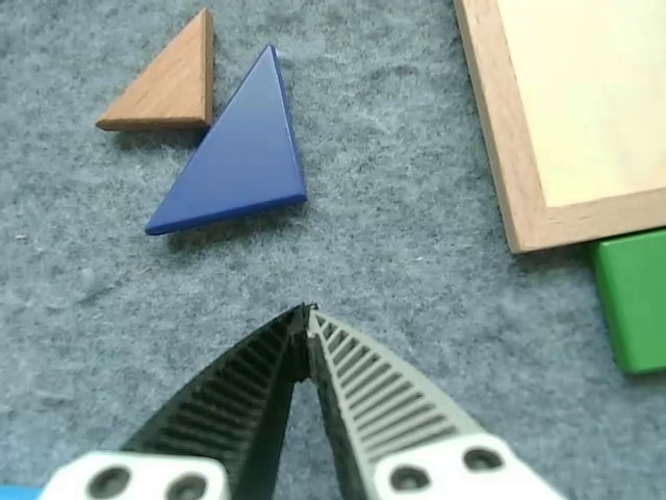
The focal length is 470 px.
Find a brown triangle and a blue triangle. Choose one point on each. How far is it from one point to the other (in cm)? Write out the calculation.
Brown triangle: pixel (170, 96), depth ≈ 13.7 cm
Blue triangle: pixel (244, 171), depth ≈ 13.3 cm
Gap across the image ≈ 3.1 cm
Depth gap = 13.7 - 13.3 = 0.4 cm
Straight-line distance = √(gap across the image² + depth gap²) = √(3.1² + 0.4²) = 3.1 cm
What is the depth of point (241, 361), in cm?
10.4
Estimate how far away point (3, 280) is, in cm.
14.9
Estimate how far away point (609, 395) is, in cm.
12.6
